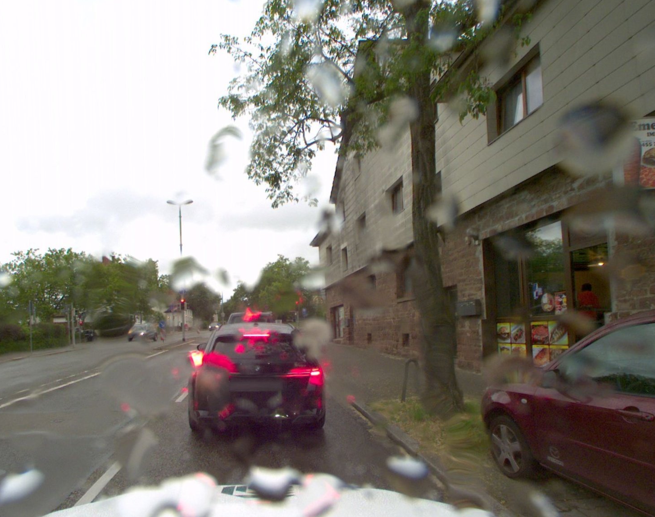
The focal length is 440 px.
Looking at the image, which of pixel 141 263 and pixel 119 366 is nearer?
pixel 119 366

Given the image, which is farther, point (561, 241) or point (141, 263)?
point (141, 263)

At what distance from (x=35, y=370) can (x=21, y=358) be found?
27.7ft

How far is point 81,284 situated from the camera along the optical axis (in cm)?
4960

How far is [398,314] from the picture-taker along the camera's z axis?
614 inches

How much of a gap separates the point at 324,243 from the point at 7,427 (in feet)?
70.9

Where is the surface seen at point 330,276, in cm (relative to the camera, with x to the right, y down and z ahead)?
(-4, 107, 2486)

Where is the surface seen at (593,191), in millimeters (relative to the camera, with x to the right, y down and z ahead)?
(3942, -927, 7732)

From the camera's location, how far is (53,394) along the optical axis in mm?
8181

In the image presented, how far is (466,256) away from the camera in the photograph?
11.3 metres

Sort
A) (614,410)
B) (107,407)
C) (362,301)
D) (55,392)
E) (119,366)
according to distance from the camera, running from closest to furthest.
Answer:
1. (614,410)
2. (107,407)
3. (55,392)
4. (119,366)
5. (362,301)

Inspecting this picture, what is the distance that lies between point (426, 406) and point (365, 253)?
41.9ft

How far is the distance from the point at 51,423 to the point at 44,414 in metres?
0.79

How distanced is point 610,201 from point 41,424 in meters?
9.07

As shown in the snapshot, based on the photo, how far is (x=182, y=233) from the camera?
31615 mm

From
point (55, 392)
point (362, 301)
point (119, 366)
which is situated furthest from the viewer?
point (362, 301)

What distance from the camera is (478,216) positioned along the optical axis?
10841 mm

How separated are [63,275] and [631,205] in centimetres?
5556

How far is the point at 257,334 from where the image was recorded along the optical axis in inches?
208

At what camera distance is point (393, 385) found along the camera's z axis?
8.93 m

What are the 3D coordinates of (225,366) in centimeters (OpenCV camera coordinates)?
(-130, 133, 523)

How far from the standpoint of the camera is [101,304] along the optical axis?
50692 mm
